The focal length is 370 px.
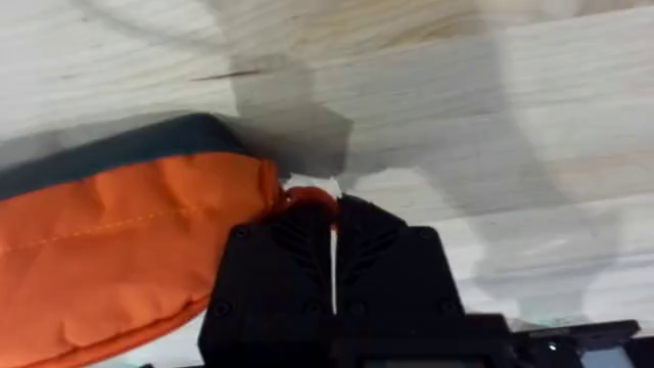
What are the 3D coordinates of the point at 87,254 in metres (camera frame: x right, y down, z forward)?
(-0.114, 0.035, 0.174)

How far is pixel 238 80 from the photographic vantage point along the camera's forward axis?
0.168 meters

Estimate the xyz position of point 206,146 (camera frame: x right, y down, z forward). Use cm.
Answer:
(-6.2, -1.6, 18.6)

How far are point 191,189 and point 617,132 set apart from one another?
22.7 cm

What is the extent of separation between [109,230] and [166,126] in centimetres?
5.7

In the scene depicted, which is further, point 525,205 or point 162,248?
point 525,205

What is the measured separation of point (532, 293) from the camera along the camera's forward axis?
355 mm

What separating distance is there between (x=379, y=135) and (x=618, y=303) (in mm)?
363

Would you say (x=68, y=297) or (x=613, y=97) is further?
(x=613, y=97)

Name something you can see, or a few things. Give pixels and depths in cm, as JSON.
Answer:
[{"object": "bag", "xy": [113, 245], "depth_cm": 17.5}]

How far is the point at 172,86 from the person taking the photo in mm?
168

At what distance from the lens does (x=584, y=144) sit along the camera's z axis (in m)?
0.210

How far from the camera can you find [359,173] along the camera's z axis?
216 millimetres

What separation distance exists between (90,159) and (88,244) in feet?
0.172

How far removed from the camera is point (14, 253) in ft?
0.576

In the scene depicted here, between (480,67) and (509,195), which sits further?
(509,195)

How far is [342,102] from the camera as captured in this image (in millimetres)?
180

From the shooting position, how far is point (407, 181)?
22.4cm
